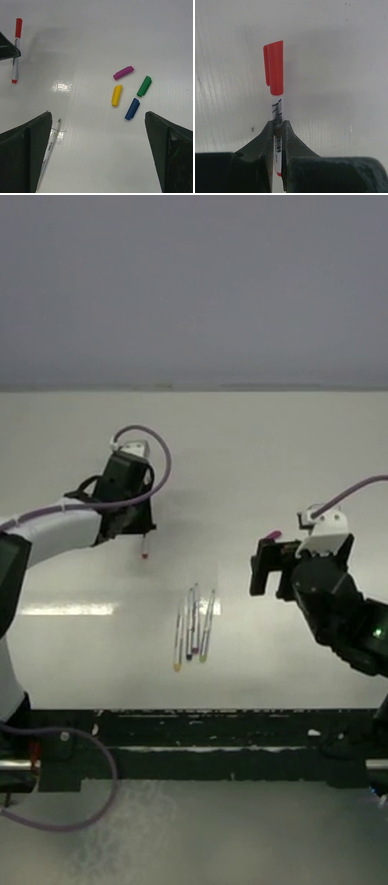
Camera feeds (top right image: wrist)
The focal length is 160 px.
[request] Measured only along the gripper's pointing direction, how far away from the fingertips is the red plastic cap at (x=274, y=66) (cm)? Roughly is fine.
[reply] 1cm.
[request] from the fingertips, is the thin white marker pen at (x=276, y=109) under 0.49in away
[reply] no
